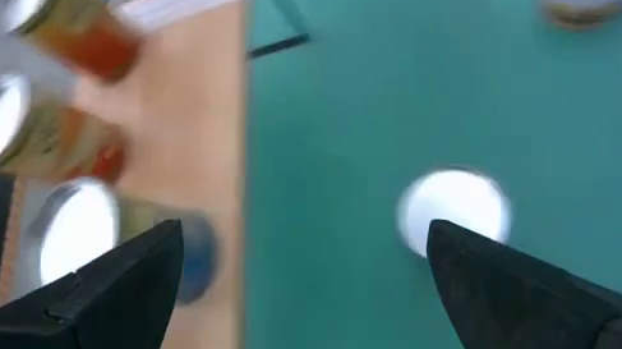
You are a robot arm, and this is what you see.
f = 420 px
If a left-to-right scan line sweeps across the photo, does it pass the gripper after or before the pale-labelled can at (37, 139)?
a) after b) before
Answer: a
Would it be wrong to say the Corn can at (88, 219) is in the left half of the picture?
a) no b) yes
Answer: a
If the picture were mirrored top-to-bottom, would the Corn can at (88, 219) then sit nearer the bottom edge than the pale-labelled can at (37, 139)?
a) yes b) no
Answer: b
